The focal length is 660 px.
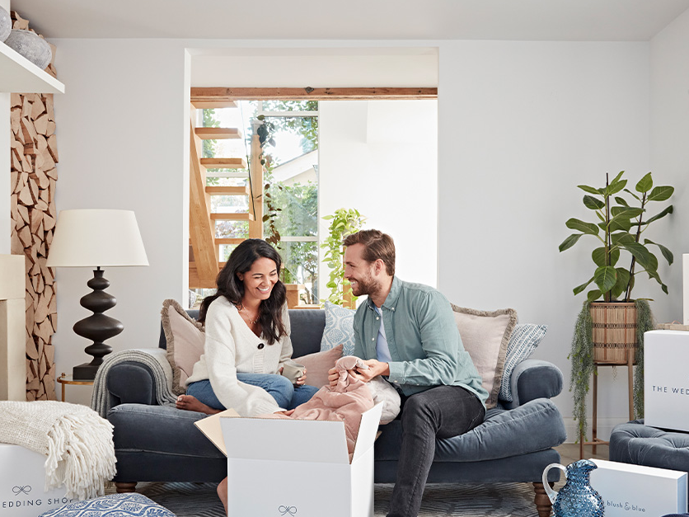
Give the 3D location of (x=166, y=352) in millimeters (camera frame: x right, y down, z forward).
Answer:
(-795, 419, 2933)

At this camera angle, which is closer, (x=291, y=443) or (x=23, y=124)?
(x=291, y=443)

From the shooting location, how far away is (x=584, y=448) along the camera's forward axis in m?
3.83

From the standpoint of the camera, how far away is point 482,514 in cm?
259

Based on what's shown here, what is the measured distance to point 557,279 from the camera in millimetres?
4117

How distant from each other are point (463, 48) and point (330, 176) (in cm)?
313

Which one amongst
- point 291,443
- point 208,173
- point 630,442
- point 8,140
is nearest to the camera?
point 291,443

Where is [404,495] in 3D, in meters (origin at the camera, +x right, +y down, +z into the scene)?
(0.19, 0.74, 2.07)

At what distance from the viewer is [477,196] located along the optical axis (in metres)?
4.13

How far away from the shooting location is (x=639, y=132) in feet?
13.7

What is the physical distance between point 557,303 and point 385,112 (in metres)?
3.13

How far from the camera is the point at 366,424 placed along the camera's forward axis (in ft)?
6.48

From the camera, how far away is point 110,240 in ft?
11.2

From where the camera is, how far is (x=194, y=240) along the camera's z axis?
6051 millimetres

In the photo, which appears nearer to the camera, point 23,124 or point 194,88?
point 23,124

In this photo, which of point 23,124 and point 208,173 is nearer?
point 23,124

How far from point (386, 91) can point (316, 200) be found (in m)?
2.13

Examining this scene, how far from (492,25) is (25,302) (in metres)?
3.03

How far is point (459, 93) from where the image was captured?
13.6ft

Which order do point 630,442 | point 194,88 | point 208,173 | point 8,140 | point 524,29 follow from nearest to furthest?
point 630,442, point 8,140, point 524,29, point 194,88, point 208,173

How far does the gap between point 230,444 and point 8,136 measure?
89.6 inches

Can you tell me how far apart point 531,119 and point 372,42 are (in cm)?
109

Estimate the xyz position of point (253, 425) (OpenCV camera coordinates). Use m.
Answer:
(-0.26, 0.48, 1.90)
